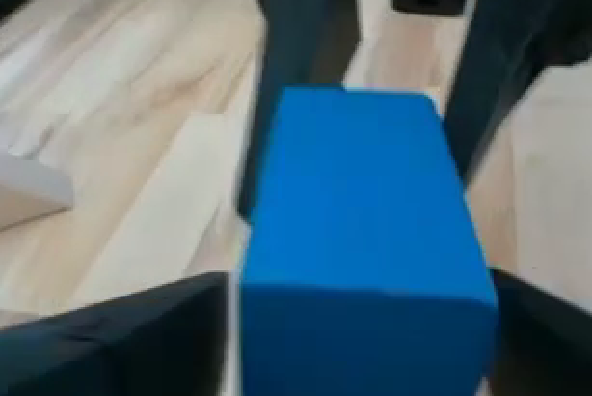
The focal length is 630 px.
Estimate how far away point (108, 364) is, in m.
0.064
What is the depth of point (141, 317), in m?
0.078
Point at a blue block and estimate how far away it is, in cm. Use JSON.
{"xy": [369, 317], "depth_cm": 7.5}
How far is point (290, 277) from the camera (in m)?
0.075
